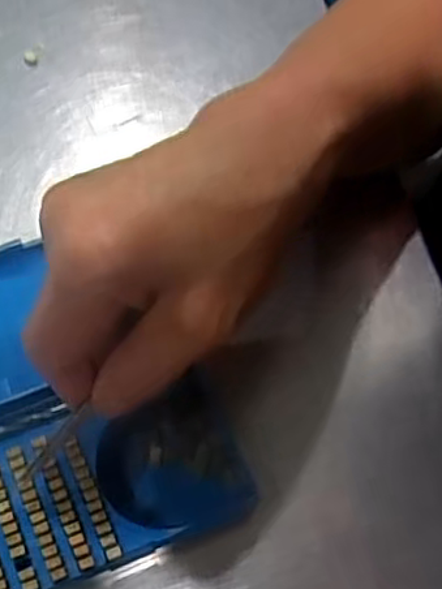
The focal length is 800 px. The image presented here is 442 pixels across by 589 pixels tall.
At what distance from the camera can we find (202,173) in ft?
0.794

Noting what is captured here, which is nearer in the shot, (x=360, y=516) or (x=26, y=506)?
(x=26, y=506)

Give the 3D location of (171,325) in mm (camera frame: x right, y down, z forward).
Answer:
(-15, 10, 247)

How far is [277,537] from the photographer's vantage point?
30.4 cm

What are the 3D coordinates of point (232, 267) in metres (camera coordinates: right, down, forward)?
(0.003, -0.008, 0.244)

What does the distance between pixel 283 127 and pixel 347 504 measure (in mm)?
146

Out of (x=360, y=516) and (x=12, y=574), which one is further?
(x=360, y=516)

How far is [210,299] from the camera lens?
245 millimetres

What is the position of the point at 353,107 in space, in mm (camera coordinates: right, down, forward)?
(45, -63, 285)

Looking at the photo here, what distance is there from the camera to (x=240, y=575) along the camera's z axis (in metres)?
0.297

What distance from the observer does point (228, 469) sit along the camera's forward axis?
12.23 inches

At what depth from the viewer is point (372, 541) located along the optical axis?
0.308 metres

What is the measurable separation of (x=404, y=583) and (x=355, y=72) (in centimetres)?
19.0

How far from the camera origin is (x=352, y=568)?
0.998 ft

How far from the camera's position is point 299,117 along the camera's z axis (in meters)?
0.268

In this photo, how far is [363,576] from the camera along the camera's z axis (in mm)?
304

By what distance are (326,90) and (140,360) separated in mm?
113

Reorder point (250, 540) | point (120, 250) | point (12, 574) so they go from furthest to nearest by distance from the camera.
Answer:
point (250, 540) > point (12, 574) > point (120, 250)

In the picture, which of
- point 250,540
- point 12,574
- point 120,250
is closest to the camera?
point 120,250

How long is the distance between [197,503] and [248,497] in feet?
0.065

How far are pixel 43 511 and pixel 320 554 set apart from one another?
106 mm

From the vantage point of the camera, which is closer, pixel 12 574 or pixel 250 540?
pixel 12 574
